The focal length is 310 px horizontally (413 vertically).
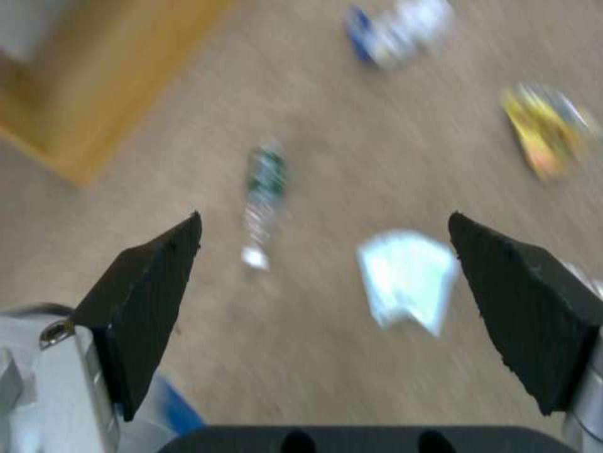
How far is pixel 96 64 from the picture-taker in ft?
2.220

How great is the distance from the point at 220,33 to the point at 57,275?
53.5 centimetres

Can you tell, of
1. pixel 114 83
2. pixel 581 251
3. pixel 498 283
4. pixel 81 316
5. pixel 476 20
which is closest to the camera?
pixel 81 316

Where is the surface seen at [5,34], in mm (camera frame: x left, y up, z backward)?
(829, 384, -842)

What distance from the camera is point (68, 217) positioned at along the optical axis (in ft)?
2.249

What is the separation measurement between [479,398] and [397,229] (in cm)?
18.6

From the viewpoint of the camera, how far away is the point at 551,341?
76 millimetres

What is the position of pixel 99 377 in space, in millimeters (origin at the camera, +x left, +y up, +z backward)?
(47, -27, -69)

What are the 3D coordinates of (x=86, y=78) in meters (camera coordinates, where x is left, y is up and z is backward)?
(0.483, 0.237, -0.672)

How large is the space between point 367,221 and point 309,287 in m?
0.115

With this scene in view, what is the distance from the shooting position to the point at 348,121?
20.68 inches

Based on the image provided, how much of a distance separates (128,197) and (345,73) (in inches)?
19.07

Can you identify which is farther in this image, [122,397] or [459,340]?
[459,340]

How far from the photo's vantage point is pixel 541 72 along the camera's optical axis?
0.443m

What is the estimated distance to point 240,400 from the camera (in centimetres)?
44.4

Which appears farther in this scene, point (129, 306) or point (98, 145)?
point (98, 145)

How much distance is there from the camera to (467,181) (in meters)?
0.432

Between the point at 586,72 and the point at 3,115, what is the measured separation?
97.6cm

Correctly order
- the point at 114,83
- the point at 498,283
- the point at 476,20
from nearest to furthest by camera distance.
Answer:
the point at 498,283
the point at 476,20
the point at 114,83

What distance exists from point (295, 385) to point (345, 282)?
0.130 meters

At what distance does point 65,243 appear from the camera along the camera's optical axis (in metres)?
0.662

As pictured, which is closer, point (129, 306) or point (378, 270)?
point (129, 306)

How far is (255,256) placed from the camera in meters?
0.479
